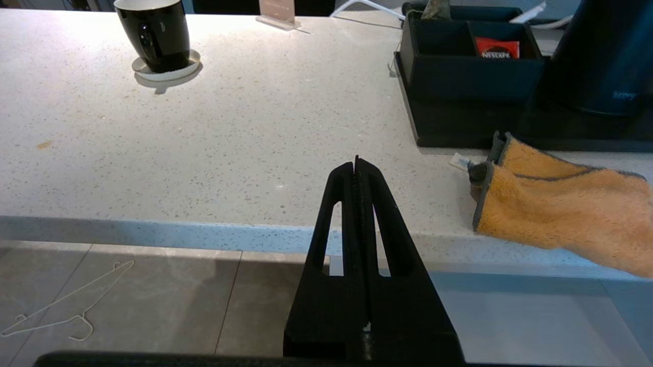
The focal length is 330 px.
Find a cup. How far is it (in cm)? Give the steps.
Position in the image: (153, 18)
Edges: (129, 38), (187, 27)
Apparent span = sqrt((187 - 129)^2 + (38 - 27)^2) = 59 px
Real span ≈ 8.2 cm
Distance = focal length * real span / apparent span = 330 * 8.2 / 59 = 45.9 cm
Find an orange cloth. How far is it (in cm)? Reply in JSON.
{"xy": [556, 203], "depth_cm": 27.2}
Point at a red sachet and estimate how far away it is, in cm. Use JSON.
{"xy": [495, 49], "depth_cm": 45.7}
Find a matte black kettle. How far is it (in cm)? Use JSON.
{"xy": [597, 74], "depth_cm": 40.8}
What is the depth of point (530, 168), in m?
0.343
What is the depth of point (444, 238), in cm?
29.1
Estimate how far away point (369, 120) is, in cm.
42.0
